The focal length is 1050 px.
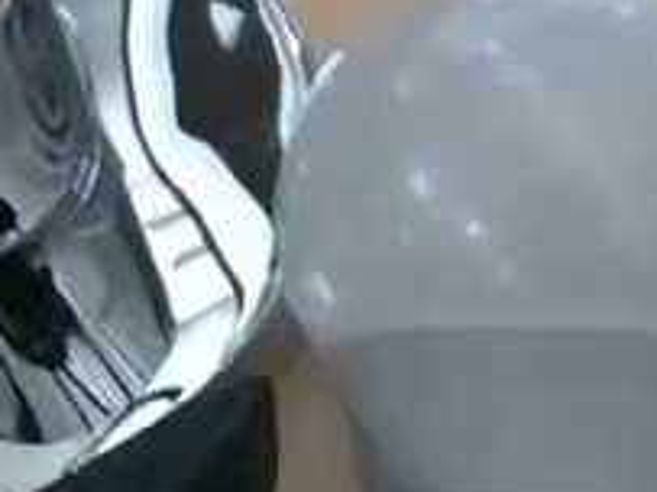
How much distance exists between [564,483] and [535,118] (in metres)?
0.033

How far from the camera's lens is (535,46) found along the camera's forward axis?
0.325ft

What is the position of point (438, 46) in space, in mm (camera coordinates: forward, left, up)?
(101, -11, 19)

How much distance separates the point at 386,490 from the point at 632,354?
27mm

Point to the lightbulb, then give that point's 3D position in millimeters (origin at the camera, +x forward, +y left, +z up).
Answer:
(558, 231), at (92, -21, 1)

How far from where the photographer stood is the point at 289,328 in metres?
0.130

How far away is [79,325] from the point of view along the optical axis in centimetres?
12.2

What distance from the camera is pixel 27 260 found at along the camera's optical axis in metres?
0.125

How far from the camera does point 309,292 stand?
0.103 m

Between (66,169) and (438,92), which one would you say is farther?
(66,169)

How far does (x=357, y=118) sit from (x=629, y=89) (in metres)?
0.026

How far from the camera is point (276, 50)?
142mm

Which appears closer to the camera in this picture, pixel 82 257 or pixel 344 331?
pixel 344 331

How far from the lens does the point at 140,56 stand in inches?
5.52

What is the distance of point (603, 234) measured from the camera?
9.2 centimetres

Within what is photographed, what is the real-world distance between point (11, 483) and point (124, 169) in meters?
0.039

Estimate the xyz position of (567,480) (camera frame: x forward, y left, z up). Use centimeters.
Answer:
(9.2, -2.1, -2.1)
